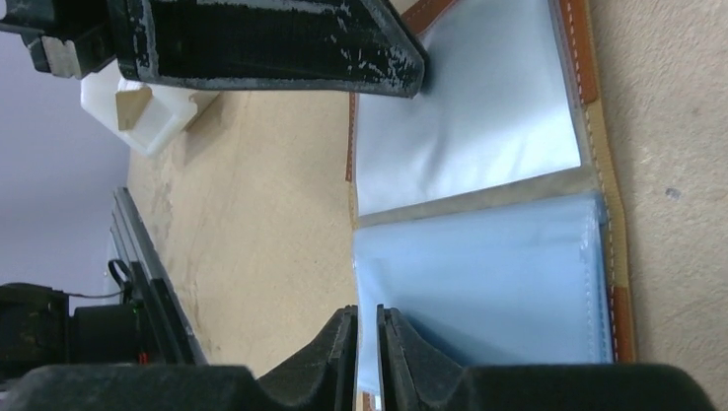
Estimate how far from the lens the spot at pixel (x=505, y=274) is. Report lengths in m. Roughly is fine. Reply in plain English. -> Along the camera's viewing axis, the spot at pixel (x=505, y=274) is 0.11 m out.
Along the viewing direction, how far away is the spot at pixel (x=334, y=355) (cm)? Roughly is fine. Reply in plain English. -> The spot at pixel (x=334, y=355) appears at a camera distance of 9 cm.
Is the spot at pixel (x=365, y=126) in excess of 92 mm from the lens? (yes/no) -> yes
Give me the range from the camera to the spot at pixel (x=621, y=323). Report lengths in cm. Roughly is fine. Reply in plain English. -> Relative to the camera, the spot at pixel (x=621, y=323) sits at a depth of 9 cm.
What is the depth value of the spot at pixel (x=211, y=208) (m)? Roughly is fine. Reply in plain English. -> The range from the camera to the spot at pixel (x=211, y=208) is 0.33 m.
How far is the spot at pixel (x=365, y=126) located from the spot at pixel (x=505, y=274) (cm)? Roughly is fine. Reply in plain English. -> The segment joining the spot at pixel (x=365, y=126) and the spot at pixel (x=505, y=274) has a length of 9 cm.
